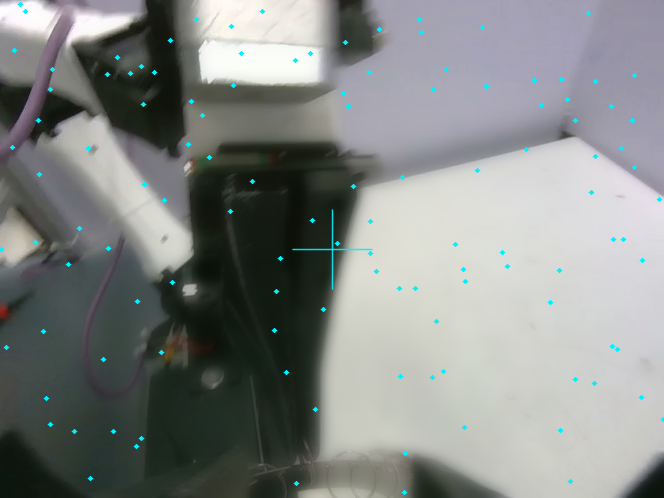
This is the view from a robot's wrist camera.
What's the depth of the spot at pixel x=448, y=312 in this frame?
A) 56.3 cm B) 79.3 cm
A
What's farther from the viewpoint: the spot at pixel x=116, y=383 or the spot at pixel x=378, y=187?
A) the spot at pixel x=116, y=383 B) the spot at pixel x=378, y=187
B
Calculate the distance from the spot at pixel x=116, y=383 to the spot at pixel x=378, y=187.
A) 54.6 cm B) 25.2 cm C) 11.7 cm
A
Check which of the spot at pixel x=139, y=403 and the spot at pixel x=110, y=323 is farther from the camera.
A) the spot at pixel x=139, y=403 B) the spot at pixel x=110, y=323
B
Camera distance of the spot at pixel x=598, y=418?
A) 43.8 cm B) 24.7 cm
A
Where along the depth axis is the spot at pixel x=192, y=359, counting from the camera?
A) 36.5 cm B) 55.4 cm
B
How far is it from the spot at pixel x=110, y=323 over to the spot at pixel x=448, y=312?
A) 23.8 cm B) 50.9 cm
B
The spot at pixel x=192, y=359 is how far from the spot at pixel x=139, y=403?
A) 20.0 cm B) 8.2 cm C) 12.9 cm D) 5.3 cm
B
